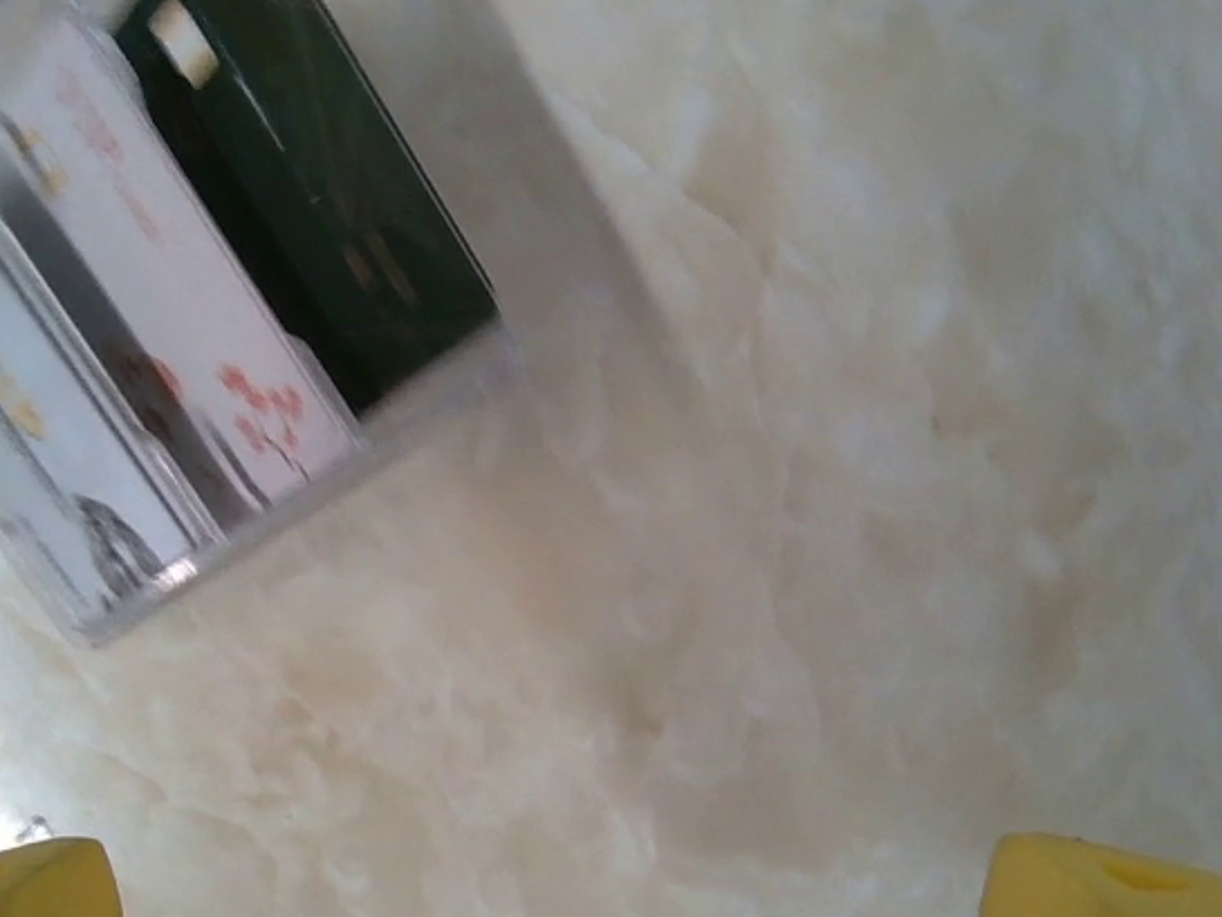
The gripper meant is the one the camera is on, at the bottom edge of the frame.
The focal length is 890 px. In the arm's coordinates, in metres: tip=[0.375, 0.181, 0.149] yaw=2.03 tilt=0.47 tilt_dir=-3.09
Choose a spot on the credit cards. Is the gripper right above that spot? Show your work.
Credit cards: at (164, 359)
Spot straight below the gripper: (444, 674)
Offset right in the picture: about -0.058 m
Offset up in the picture: about 0.071 m
Picture right, in the arm's axes = (cos(yaw), sin(yaw)) = (cos(2.03), sin(2.03)) = (-0.443, 0.896)
Picture up, in the arm's axes = (-sin(yaw), cos(yaw)) = (-0.896, -0.443)
Move = offset right * picture right + offset up * picture up = -0.058 * (-0.443, 0.896) + 0.071 * (-0.896, -0.443) = (-0.038, -0.083) m
Target = tip + move = (0.375, 0.181) + (-0.038, -0.083) = (0.337, 0.098) m
Length of the move = sqrt((-0.038)^2 + (-0.083)^2) = 0.091 m
Lined up (within 0.02 m)? 0.091 >= 0.02, so no
